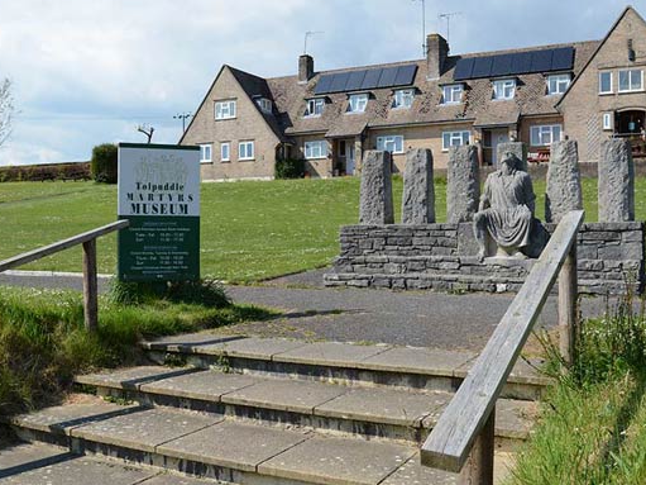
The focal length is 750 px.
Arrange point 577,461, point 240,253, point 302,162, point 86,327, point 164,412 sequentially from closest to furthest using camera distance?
point 577,461 → point 164,412 → point 86,327 → point 240,253 → point 302,162

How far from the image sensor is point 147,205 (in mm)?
8237

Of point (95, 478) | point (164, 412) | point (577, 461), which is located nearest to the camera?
point (577, 461)

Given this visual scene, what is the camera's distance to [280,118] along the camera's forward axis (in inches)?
2049

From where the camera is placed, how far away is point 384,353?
609cm

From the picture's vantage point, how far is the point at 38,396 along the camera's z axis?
19.7ft

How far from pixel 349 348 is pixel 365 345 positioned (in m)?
0.27

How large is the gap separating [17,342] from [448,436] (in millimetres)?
4600

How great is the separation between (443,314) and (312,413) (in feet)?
12.7

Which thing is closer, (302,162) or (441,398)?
(441,398)

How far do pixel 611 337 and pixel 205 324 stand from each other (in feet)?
13.5

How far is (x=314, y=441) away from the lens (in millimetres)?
4870

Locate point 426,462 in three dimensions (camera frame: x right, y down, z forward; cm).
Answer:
(38, 80, 273)

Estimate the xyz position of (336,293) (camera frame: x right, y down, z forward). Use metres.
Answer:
(0.22, 0.78, 11.63)

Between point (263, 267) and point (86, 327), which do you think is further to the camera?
point (263, 267)

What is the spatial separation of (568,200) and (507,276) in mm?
1662

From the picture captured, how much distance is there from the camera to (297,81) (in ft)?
176

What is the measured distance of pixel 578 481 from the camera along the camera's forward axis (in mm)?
3439

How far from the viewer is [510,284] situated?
11.4 meters

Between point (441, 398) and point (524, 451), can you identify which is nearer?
point (524, 451)

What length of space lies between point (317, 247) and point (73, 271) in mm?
6681

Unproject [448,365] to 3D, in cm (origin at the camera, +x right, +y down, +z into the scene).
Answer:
(92, 90, 552)

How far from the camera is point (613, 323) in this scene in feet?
17.0
